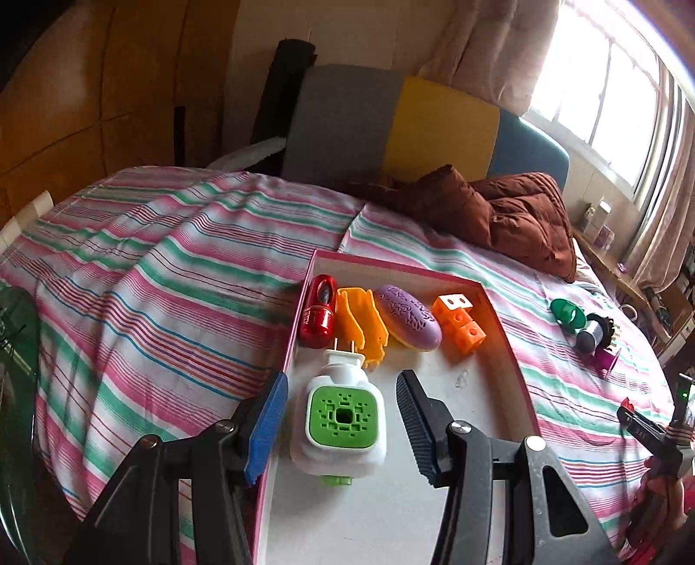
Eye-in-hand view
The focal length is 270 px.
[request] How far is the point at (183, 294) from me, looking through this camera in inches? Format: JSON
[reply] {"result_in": 8.9}
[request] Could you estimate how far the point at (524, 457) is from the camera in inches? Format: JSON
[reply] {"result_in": 2.1}
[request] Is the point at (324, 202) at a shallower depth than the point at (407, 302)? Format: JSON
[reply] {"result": false}
